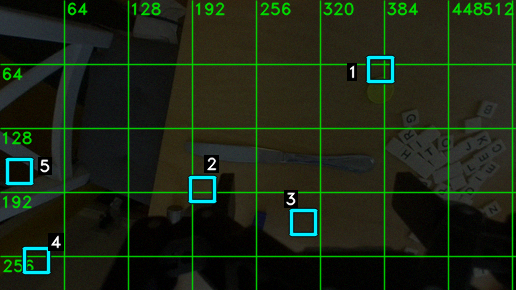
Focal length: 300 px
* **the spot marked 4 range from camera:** 39.8 inches
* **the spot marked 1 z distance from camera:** 14.1 inches
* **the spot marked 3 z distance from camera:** 16.7 inches
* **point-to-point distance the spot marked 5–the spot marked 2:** 60.1 inches
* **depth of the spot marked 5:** 57.6 inches
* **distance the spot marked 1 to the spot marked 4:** 47.9 inches
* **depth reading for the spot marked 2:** 16.2 inches
